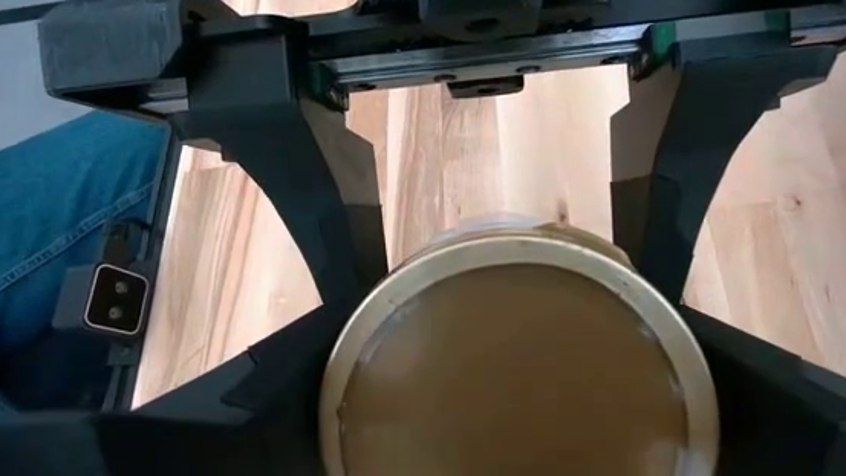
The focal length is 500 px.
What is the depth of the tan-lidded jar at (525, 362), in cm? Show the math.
True span ≈ 5.4 cm
Endpoints: (329, 364), (703, 361)
Apparent span = √((703 - 329)² + (364 - 361)²) = 374 px
Depth = focal length × true span / apparent span = 500 × 5.4 / 374 = 7.2 cm
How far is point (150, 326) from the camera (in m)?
0.37
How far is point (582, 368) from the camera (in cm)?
7.1
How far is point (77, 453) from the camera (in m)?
0.04
